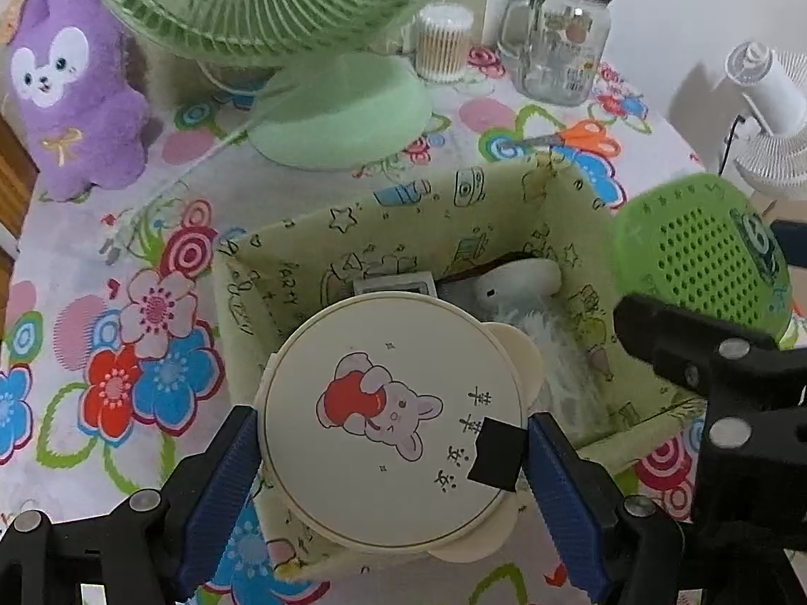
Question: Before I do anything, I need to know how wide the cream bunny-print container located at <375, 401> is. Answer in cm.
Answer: 6 cm.

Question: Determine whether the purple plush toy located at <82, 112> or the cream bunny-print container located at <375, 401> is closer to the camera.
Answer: The cream bunny-print container.

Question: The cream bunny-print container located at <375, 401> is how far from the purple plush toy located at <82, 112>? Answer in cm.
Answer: 36 cm.

